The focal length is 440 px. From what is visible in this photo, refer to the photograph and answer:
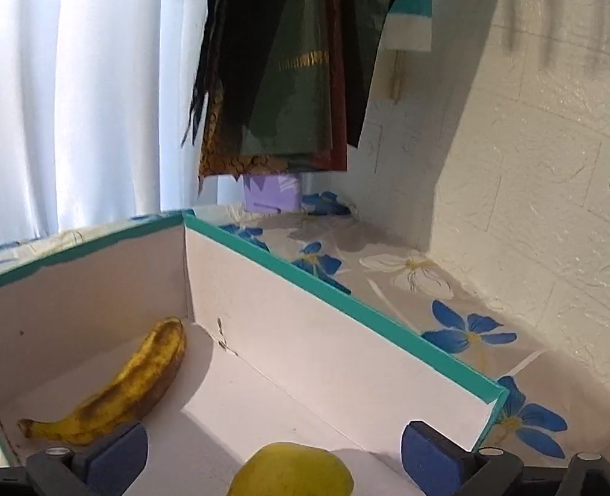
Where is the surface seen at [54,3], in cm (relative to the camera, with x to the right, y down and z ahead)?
(-30.1, -32.4, 44.3)

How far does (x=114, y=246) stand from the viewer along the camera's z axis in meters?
0.33

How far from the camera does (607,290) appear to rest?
0.37 metres

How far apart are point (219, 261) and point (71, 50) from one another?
0.37 meters

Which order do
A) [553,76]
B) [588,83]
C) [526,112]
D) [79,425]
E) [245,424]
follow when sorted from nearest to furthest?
1. [79,425]
2. [245,424]
3. [588,83]
4. [553,76]
5. [526,112]

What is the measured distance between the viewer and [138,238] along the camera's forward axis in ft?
1.14

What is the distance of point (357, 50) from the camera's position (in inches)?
15.01

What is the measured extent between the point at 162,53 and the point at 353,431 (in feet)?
1.68

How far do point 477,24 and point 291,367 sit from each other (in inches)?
16.40

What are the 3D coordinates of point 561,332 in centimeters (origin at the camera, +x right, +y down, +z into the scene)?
(27.5, 7.9, 41.8)

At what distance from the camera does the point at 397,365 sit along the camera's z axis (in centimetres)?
25.7

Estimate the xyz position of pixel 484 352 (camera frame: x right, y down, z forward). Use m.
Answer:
(0.178, 0.097, 0.411)

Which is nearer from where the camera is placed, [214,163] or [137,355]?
[137,355]

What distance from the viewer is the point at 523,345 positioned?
413mm

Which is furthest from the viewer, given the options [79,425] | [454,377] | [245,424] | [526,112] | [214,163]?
[214,163]

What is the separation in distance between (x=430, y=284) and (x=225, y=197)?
1.176 ft

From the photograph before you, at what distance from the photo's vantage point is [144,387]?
290 mm

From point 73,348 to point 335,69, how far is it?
32.9cm

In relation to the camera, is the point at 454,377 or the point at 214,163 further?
the point at 214,163

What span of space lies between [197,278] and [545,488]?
1.131 ft

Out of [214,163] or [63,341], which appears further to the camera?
[214,163]

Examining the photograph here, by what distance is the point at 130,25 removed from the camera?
499mm

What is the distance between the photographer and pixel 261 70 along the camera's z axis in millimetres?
393
